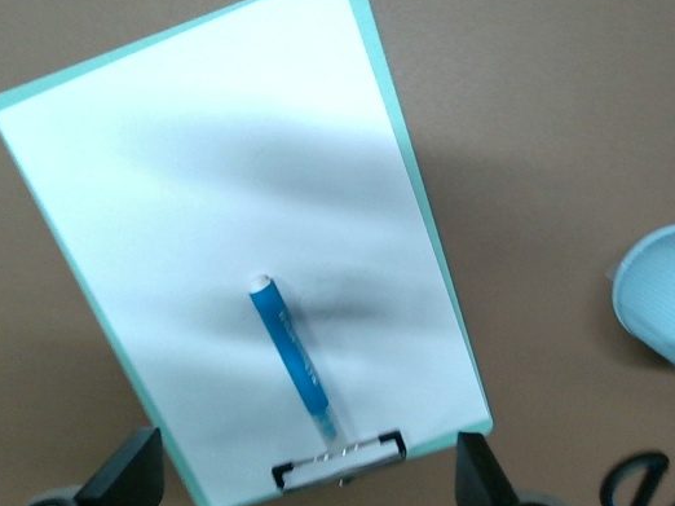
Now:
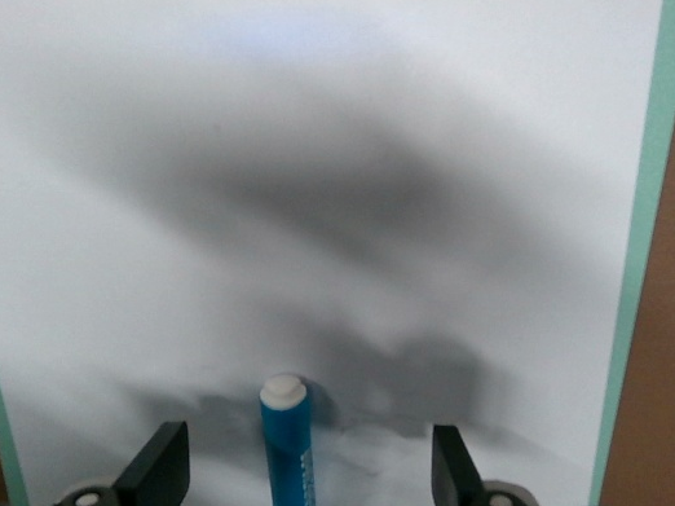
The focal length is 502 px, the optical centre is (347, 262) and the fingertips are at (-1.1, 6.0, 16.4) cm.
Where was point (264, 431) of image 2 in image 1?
[256, 307]
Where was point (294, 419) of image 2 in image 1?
[267, 296]
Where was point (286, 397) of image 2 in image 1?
[260, 286]
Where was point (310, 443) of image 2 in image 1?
[285, 307]
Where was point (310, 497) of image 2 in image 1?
[294, 335]
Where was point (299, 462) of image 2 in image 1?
[279, 318]
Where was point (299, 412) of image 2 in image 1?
[269, 292]
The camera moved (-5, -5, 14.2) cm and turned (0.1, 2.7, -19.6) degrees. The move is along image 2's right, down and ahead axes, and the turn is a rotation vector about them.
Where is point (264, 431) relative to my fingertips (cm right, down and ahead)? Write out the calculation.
Same point in image 1: (256, 307)
Lens distortion: small
Corrected for the turn = (256, 307) rotated by (-0.1, -2.7, 19.6) degrees = (222, 271)
Parallax in y = 271 − 431 = -160 px
Pixels from centre = 271 − 262 = 9 px
Depth = (focal length × move down − pixels from centre × move ahead) / parallax = (502 × (-5) − 9 × 14.2) / (-160) = (-2510 − 127.8) / (-160) = -2637.8 / (-160) = 16.5 cm
Right of the camera = (x − centre x) × depth / focal length = (264 − 347) × 16.5 / 502 = -2.7 cm
Down from the camera = (y − centre y) × depth / focal length = (431 − 262) × 16.5 / 502 = 5.6 cm
From the fingertips = (right, down, depth) − fingertips = (-2.7, 5.6, 16.5) − (-1.1, 6.0, 16.4) = (-1.6, -0.4, 0.1) cm
Between the fingers? yes
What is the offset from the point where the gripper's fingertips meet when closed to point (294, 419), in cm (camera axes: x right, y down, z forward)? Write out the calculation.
Same point in image 1: (267, 296)
Lens distortion: small
Corrected for the turn = (267, 296) rotated by (-0.1, -2.7, 19.6) degrees = (236, 264)
Parallax in y = 264 − 419 = -155 px
Pixels from centre = 264 − 262 = 2 px
Depth = (focal length × move down − pixels from centre × move ahead) / parallax = (502 × (-5) − 2 × 14.2) / (-155) = (-2510 − 28.4) / (-155) = -2538.4 / (-155) = 16.4 cm
Right of the camera = (x − centre x) × depth / focal length = (294 − 347) × 16.4 / 502 = -1.7 cm
Down from the camera = (y − centre y) × depth / focal length = (419 − 262) × 16.4 / 502 = 5.1 cm
From the fingertips = (right, down, depth) − fingertips = (-1.7, 5.1, 16.4) − (-1.1, 6.0, 16.4) = (-0.6, -0.9, 0.0) cm
Between the fingers? yes
